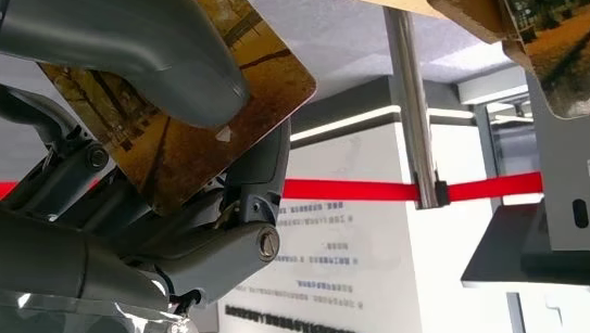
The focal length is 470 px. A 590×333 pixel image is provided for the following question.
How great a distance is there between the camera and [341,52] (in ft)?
8.975

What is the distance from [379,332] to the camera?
328.2 cm

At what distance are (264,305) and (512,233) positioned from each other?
3.407 meters

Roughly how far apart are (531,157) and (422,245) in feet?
4.490

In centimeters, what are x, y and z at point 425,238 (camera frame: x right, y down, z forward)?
(82.4, 45.8, 319.6)

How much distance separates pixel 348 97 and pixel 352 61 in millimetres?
631

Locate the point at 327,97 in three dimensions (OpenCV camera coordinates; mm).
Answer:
(239, -544, 3680)

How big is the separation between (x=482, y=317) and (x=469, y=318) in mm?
159

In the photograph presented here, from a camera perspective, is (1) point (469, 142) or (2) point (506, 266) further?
(1) point (469, 142)

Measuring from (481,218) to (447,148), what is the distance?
580mm

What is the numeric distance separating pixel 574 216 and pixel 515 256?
129 millimetres

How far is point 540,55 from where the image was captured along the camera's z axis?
112mm

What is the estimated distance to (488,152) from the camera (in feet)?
12.883

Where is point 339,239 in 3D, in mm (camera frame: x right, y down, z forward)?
(308, 527, 3539)

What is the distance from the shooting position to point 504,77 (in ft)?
11.747

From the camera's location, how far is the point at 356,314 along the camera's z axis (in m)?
3.421

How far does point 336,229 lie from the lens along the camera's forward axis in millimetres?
3563

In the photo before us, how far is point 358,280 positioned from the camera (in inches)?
134.55

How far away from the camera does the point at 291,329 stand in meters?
3.911
